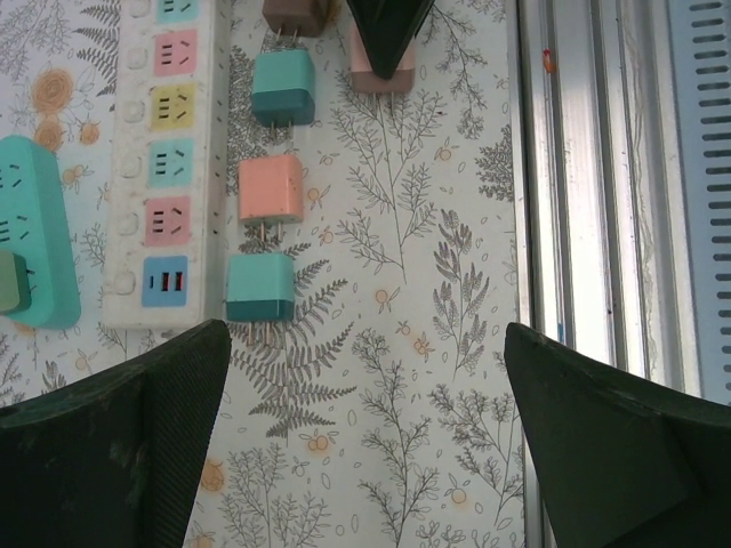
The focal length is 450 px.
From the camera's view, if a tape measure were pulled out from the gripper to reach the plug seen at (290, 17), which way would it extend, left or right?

left

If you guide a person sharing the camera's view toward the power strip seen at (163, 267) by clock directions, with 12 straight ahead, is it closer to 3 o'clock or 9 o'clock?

9 o'clock

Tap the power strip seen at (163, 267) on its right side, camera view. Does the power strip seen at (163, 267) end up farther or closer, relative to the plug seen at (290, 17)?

farther

